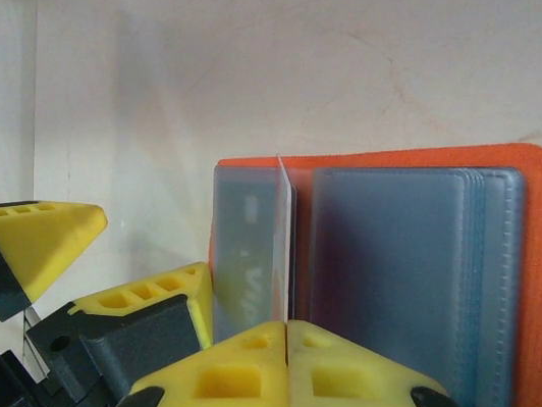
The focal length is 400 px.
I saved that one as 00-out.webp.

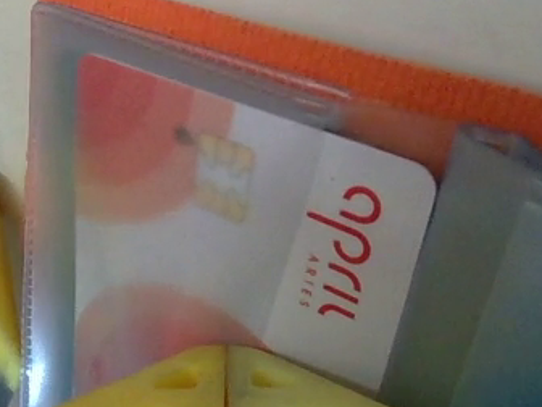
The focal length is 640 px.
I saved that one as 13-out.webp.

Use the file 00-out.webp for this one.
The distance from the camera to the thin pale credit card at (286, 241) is 124 mm.
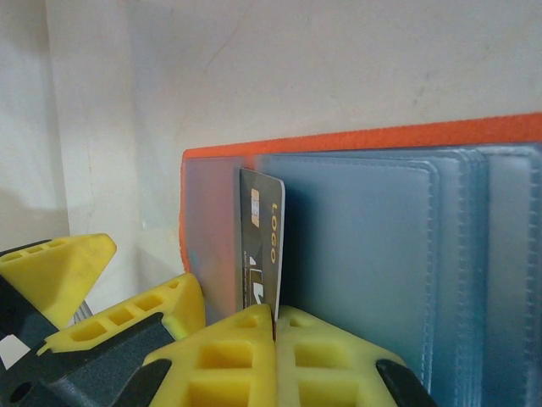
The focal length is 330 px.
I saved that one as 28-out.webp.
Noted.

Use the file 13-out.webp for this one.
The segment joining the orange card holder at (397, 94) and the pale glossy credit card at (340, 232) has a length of 19 mm.
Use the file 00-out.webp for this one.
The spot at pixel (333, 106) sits 138 mm from the camera.
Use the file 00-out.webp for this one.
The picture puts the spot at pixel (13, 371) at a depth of 147 mm.
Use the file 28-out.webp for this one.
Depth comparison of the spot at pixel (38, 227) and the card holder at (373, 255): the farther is the spot at pixel (38, 227).
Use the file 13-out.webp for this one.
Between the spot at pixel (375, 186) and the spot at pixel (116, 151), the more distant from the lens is the spot at pixel (116, 151).
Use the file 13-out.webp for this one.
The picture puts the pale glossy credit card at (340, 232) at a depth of 83 mm.
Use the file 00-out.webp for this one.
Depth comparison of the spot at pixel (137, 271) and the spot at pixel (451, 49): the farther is the spot at pixel (137, 271).
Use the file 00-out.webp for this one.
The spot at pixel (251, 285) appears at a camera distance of 147 mm.
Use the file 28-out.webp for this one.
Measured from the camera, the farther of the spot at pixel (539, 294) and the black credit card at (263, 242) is the black credit card at (263, 242).
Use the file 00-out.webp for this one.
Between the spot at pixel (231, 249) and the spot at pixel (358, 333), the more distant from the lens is the spot at pixel (231, 249).
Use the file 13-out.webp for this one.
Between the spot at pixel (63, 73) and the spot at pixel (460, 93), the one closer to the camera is the spot at pixel (460, 93).
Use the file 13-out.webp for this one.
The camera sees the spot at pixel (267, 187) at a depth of 86 mm.
